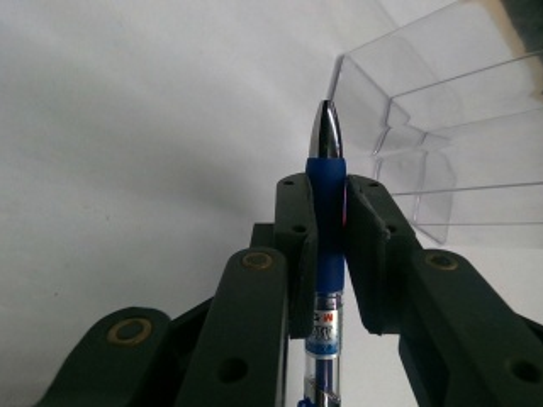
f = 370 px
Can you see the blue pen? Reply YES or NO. YES.
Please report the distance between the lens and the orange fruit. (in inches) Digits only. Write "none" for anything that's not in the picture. none
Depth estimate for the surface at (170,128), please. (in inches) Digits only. 4.7
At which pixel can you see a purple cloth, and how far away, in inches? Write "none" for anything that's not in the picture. none
